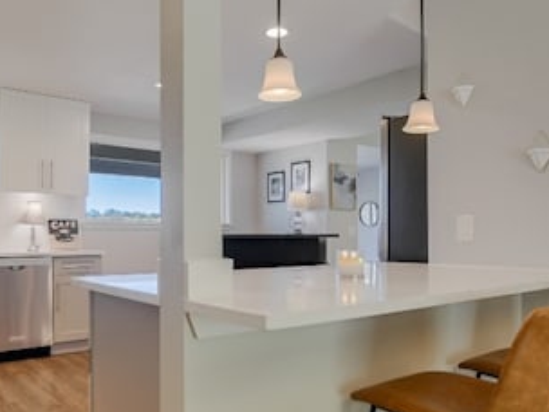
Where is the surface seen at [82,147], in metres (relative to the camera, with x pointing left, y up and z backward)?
(1.99, 0.60, -4.88)

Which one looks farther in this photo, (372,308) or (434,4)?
(434,4)

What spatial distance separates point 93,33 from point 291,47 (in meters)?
1.42

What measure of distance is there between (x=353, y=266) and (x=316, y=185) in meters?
4.48

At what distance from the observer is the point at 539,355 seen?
1.32m

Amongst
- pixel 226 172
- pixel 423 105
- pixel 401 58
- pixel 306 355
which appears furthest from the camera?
pixel 226 172

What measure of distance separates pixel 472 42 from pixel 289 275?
1.65 meters

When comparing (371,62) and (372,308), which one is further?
(371,62)

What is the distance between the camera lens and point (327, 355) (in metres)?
1.60

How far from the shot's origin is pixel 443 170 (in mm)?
2764

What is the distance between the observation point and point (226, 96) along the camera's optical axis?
4988mm

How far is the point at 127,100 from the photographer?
498cm

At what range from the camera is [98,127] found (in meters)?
5.45

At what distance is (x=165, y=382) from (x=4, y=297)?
3.42 meters

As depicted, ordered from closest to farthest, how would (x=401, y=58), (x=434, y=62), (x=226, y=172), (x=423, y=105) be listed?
(x=423, y=105), (x=434, y=62), (x=401, y=58), (x=226, y=172)

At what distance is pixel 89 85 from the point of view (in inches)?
175

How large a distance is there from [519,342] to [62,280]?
4052mm

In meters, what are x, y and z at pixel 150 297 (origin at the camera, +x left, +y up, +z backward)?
(0.37, -0.27, -1.39)

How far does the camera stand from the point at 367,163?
7.89 metres

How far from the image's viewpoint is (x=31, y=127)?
453cm

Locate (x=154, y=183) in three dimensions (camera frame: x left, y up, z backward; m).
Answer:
(1.52, 0.28, -5.99)

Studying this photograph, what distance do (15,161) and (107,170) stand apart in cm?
132
